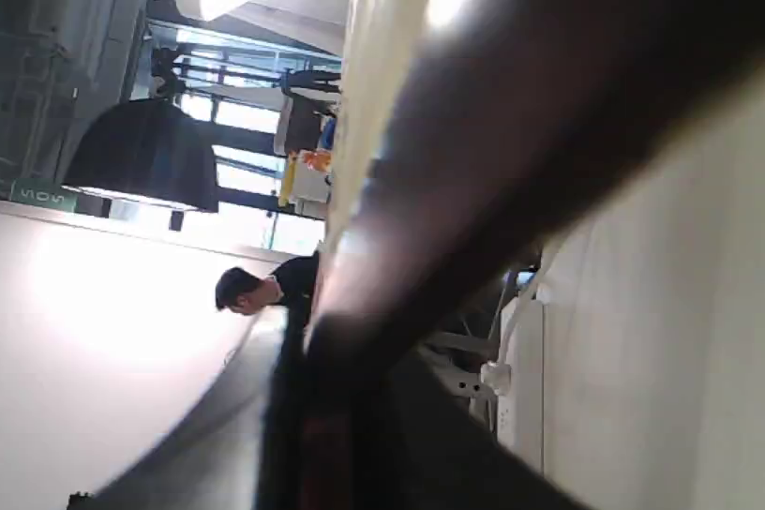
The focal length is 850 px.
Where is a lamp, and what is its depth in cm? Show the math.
Location: (142, 162)
Opposite edges: (139, 202), (156, 98)
Apparent span = √((156 - 139)² + (202 - 98)²) = 105 px
True span ≈ 50.7 cm
Depth = focal length · true span / apparent span = 850 · 50.7 / 105 = 410.4 cm
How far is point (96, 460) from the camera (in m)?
3.857
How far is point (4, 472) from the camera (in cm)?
386.5
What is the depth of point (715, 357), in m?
0.595
